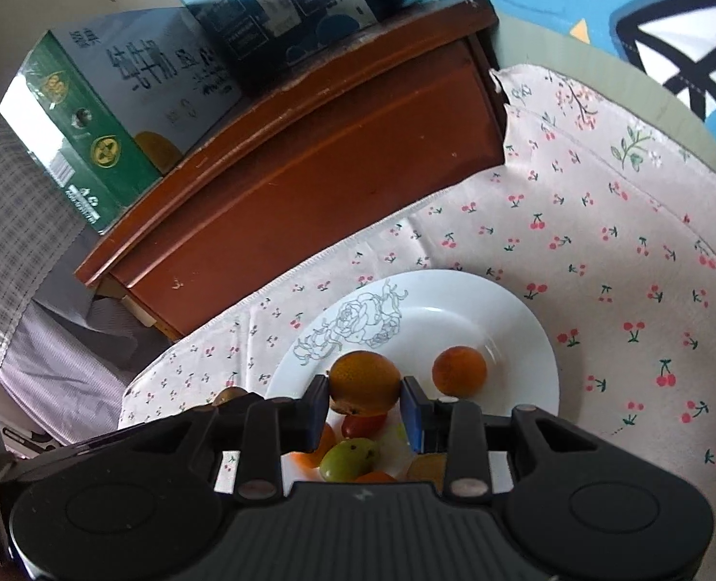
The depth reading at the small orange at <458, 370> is 7.2 in.
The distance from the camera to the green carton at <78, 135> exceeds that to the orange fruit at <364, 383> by 3.5 in.
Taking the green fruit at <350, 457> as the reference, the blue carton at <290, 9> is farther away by 7.1 in.
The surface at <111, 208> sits 11.0 in from the camera.
